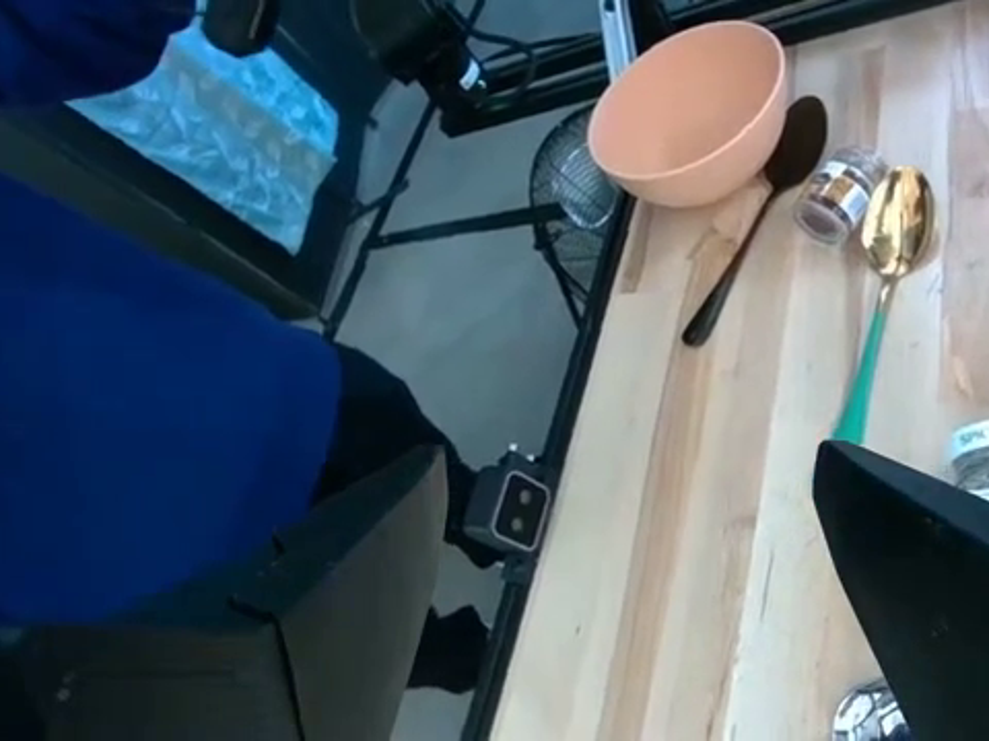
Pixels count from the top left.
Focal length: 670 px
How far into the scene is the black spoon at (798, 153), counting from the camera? 481 mm.
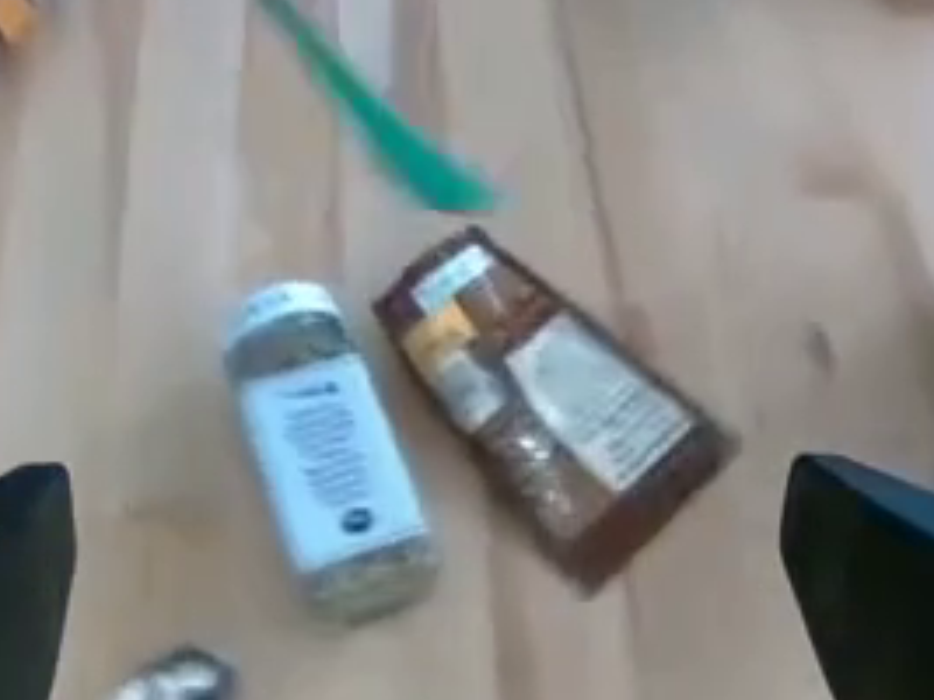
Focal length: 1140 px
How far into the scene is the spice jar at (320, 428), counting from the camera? 354 mm.
